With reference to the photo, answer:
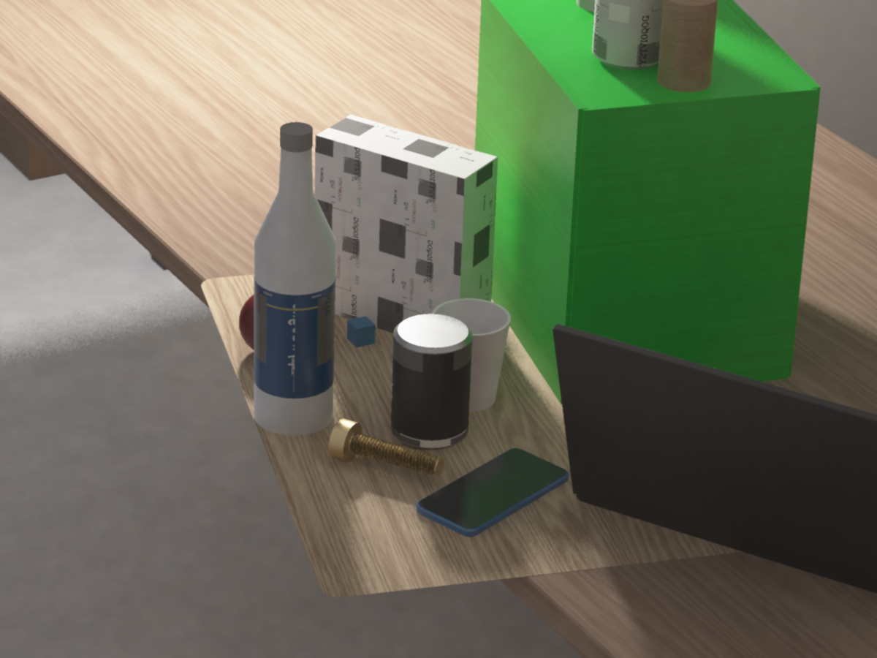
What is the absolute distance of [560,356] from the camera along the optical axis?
2545 millimetres

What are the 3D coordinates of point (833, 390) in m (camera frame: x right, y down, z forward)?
(0.390, 0.060, 2.874)

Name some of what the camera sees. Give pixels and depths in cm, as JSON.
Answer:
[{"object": "laptop", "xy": [720, 456], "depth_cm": 253.0}, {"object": "box", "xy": [405, 219], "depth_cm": 288.0}]

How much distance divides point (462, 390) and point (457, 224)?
200mm

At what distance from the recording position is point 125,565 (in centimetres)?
403.5

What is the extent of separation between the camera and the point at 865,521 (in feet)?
8.18

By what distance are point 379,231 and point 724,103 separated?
1.279ft

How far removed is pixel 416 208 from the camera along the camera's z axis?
9.405ft

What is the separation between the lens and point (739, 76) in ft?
9.07

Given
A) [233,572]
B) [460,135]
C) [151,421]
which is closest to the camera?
[460,135]

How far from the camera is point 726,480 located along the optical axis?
8.360ft

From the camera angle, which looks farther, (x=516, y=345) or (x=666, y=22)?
(x=516, y=345)

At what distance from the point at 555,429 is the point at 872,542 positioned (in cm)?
39.3

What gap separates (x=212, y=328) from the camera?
4654 mm

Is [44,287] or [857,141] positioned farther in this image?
[44,287]

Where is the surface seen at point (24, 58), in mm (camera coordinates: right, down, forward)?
(-503, -328, 3538)

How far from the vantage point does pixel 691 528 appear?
103.06 inches

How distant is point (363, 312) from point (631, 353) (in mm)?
522
